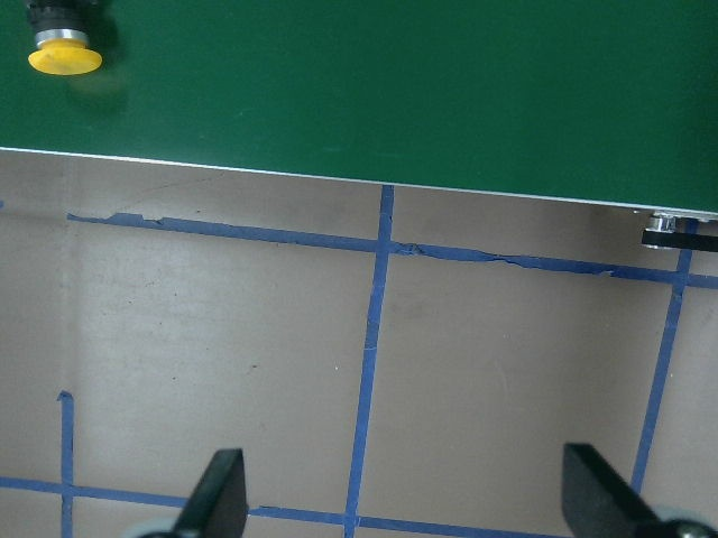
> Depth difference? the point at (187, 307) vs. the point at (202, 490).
The additional distance from the camera to the point at (187, 307), beyond the point at (202, 490), is 29.7cm.
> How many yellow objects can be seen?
There is one yellow object.
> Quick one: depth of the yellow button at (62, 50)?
From where the picture was taken, the yellow button at (62, 50) is about 30.2cm away.
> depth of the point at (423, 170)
The point at (423, 170) appears at a camera distance of 32.6cm.
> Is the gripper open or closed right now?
It's open.
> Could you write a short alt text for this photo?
A gripper's dark fingers reach over a tan surface marked with a grid of blue tape, beside a green panel.
